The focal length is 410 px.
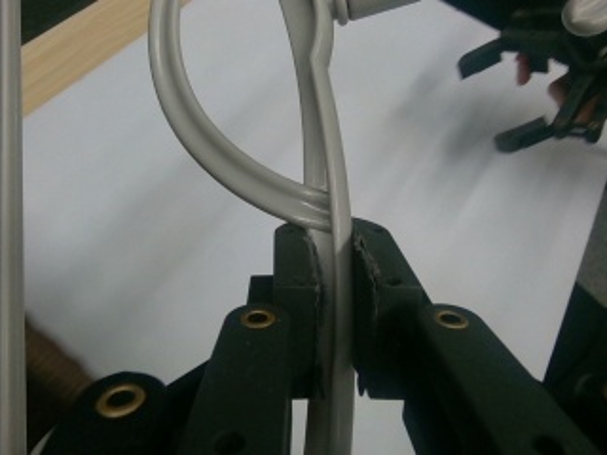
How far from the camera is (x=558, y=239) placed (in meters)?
0.406

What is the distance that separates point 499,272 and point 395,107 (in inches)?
7.98

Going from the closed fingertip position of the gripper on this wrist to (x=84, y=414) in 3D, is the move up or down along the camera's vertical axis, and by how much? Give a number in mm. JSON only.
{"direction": "down", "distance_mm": 17}

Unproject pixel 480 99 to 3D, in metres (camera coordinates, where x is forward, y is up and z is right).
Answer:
(0.477, 0.147, 0.204)

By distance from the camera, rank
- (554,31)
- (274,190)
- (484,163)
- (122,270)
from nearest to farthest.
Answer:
(274,190), (122,270), (554,31), (484,163)

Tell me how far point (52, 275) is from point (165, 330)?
101mm

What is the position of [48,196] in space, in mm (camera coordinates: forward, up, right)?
(344, 27, -218)

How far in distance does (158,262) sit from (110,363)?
0.083 metres

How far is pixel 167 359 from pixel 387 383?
10.16 inches

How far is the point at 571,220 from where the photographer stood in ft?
1.374

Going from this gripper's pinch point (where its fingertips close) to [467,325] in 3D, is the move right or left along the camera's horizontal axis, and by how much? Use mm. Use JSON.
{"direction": "right", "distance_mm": 22}

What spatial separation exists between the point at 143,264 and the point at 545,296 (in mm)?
353

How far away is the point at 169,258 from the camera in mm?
336

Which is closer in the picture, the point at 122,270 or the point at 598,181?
the point at 122,270

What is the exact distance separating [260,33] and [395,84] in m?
0.165

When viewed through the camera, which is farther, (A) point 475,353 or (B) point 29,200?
(B) point 29,200

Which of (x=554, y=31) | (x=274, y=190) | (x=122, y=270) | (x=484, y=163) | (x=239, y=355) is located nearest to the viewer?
(x=239, y=355)

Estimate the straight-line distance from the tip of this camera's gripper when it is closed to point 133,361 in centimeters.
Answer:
24.2

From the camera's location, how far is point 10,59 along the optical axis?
0.094 meters

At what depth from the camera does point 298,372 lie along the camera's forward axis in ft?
0.261

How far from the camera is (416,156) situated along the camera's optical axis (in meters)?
0.426

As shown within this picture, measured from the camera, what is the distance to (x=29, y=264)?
0.316 metres

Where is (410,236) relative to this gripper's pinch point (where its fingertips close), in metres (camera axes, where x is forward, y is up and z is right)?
(0.269, 0.000, 0.092)

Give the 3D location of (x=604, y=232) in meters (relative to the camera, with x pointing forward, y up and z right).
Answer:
(1.238, -0.014, 0.892)

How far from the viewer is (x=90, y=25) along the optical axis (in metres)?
0.468

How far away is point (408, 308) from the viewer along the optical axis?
7.8cm

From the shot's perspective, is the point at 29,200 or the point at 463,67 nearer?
the point at 29,200
